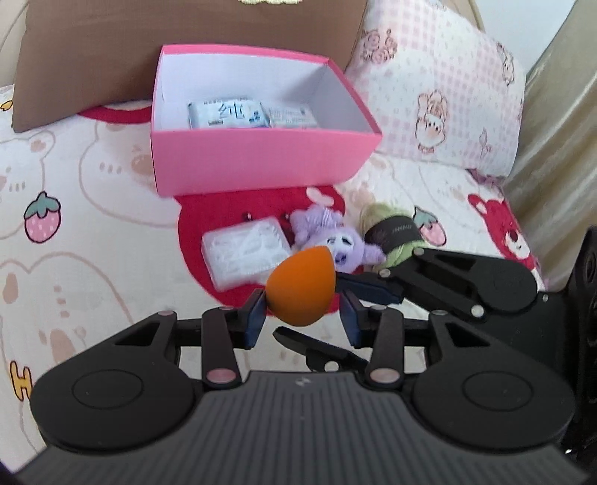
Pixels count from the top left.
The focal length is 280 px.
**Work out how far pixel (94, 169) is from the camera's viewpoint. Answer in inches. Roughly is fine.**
12 inches or so.

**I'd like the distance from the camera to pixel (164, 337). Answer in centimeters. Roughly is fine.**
Somewhere near 8 centimeters.

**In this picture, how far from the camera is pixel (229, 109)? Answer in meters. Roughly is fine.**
Looks like 0.40 meters.

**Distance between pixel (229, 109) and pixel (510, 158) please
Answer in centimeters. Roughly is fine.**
Best guess: 79 centimeters.

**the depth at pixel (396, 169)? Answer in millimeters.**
Pixel (396, 169) sits about 495 millimeters away.

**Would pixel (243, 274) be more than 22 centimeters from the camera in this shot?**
Yes

